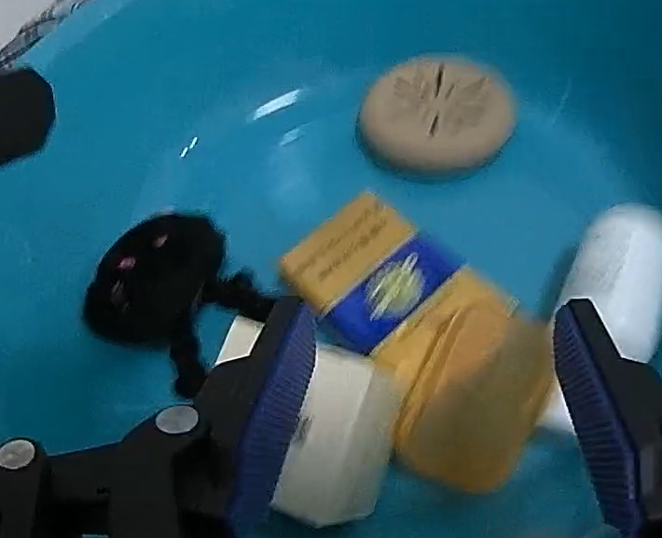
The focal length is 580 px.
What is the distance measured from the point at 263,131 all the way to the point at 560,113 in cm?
16.0

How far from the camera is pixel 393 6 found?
11.57 inches

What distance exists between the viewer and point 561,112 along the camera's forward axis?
0.267 meters

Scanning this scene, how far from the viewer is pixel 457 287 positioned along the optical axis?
0.695ft

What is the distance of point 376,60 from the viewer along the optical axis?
31.1cm

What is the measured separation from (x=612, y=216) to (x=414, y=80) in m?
0.141

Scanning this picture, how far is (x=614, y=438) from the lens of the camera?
0.247 ft

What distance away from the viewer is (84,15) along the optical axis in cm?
25.6

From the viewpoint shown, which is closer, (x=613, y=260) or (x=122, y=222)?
(x=613, y=260)

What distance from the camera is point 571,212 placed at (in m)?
0.241

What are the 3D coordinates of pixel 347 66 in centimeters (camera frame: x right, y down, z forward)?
(0.8, -11.5, 31.3)

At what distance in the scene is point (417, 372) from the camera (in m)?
0.195

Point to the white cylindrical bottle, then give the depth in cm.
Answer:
[625,272], 17.5 cm

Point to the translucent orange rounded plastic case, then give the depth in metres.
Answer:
(469, 401), 0.184 metres

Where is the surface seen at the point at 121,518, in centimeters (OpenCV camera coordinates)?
(-2.7, 3.2, 6.5)

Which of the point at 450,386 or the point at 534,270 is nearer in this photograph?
the point at 450,386

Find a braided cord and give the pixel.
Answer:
(158, 276)

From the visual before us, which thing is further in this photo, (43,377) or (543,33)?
(543,33)

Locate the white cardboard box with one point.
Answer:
[329,439]

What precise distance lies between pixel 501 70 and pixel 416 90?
0.162ft

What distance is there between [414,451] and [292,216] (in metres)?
0.137
